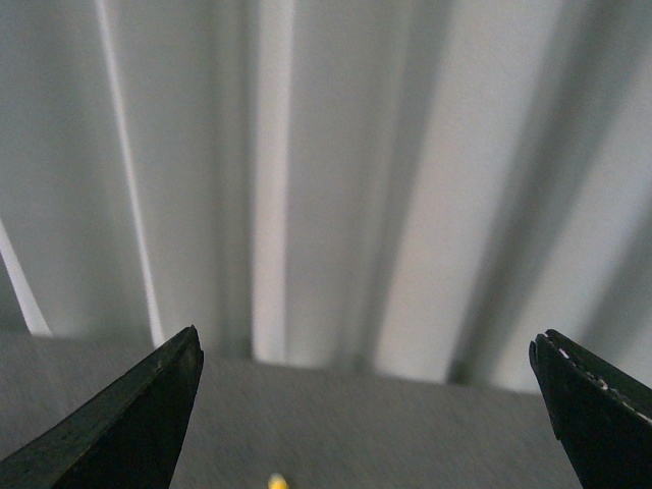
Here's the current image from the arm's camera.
### hey which is further back, the spot at 311,96 or the spot at 318,225
Reply in plain English.
The spot at 318,225 is farther.

### hey which is further back, the spot at 225,122 or the spot at 164,338
Reply in plain English.
The spot at 164,338 is farther.

### hey which is further back, the spot at 24,38 or the spot at 409,361
Reply in plain English.
The spot at 409,361 is farther.

### Along the viewing direction, how far away is the spot at 280,226? Reply in plain English.
It's roughly 16.2 inches from the lens.

### Measure the straight-line distance from the spot at 409,361 to the spot at 225,122. Reply in plain English.
They're about 14.2 inches apart.

